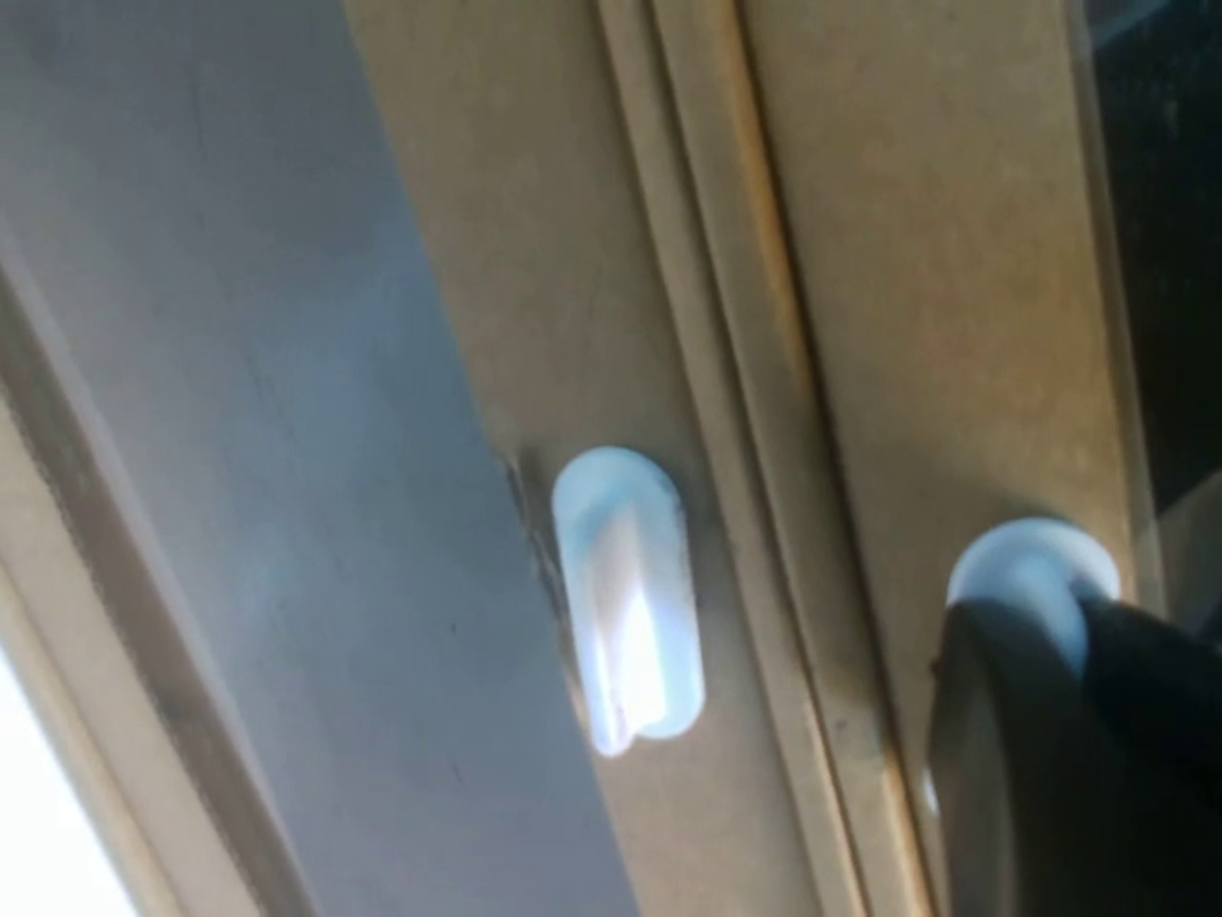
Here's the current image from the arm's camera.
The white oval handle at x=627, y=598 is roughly 14 millimeters across.
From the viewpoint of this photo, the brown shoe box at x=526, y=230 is 118 millimeters away.
